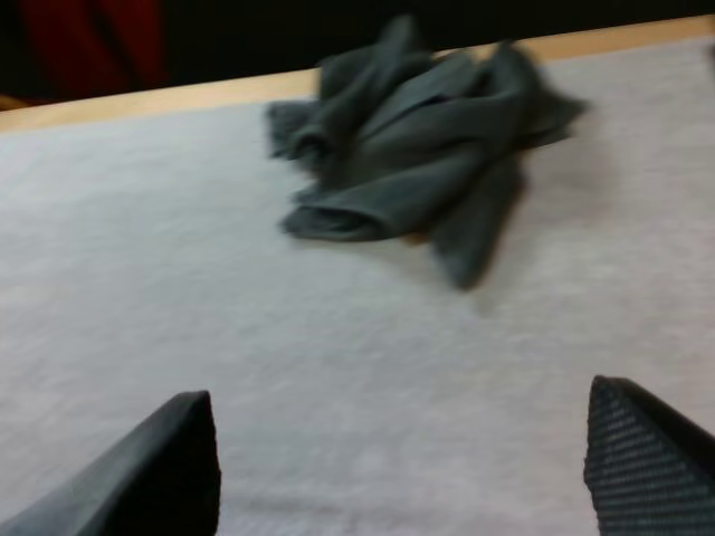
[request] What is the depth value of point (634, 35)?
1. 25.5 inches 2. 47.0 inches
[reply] 1.
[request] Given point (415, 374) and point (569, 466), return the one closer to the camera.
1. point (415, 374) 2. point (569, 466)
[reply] 2.
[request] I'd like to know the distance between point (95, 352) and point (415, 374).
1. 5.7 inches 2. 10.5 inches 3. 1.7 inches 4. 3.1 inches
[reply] 2.
